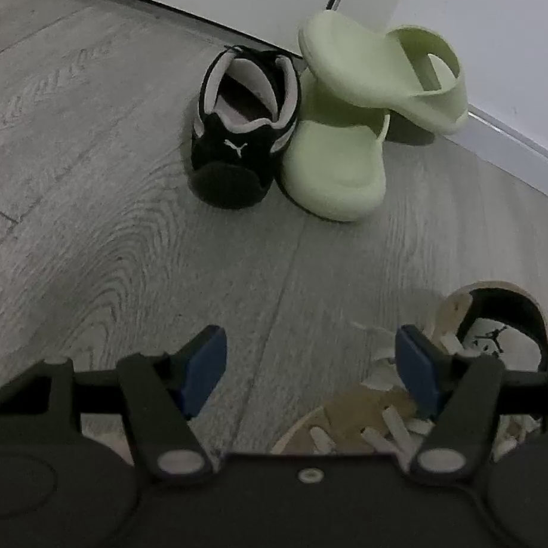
Prompt: Is the black sneaker at <263, 126> small enough across to fit a 0.1 meters opening? True or false?
Response: True

Prompt: how far between the pale green slide at <369, 69> and the black sneaker at <263, 126>
Roughly is fine.
Response: Estimated: 0.18 meters.

Prompt: distance from camera to the pale green slide at <369, 69>? Roughly is fine.
Response: Somewhere near 0.46 meters.

